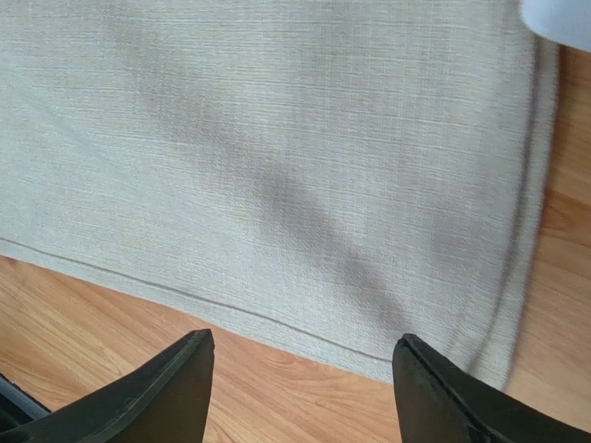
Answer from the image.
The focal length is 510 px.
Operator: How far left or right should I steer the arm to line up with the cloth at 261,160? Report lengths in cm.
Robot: 1.5 cm left
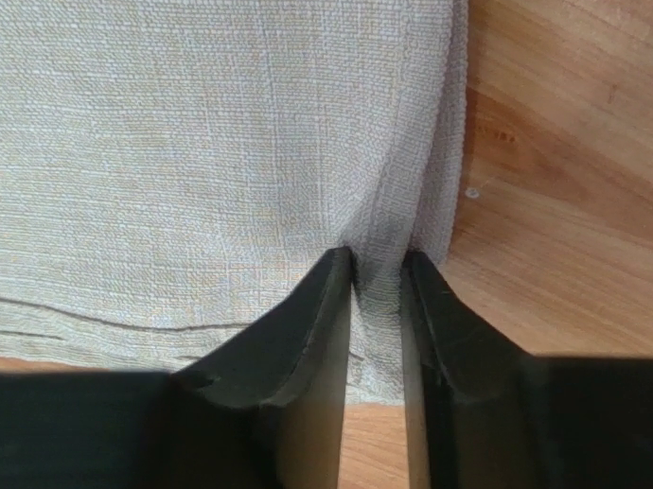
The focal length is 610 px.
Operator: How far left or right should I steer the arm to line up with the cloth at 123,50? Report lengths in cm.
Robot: 5.5 cm left
